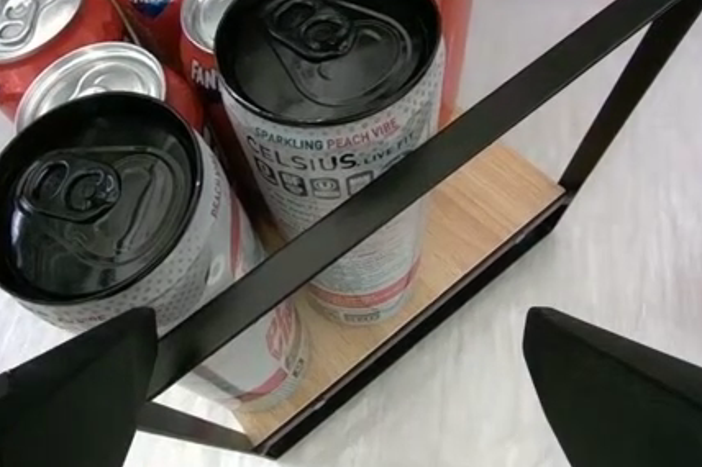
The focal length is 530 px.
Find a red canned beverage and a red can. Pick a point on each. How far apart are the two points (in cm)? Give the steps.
Red canned beverage: at (36, 15), depth ≈ 20.2 cm
Red can: at (109, 66), depth ≈ 18.1 cm
Gap in the image plane ≈ 4.4 cm
Depth gap = 20.2 - 18.1 = 2.1 cm
Distance = √(gap in the image plane² + depth gap²) = √(4.4² + 2.1²) = 4.9 cm
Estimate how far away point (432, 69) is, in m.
0.12
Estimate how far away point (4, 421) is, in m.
0.06
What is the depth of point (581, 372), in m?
0.09
